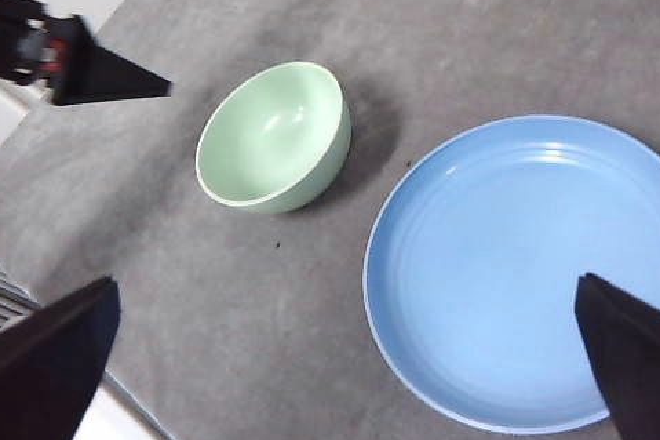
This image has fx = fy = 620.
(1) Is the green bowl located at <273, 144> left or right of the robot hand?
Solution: Left, that's it.
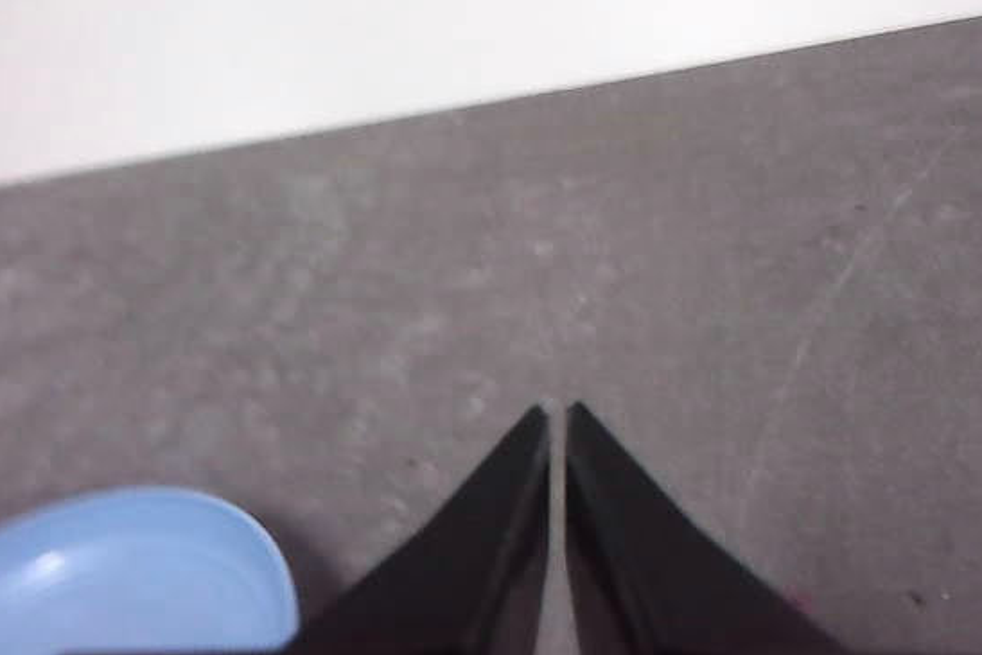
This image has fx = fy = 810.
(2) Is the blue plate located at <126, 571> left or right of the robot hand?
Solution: Left, that's it.
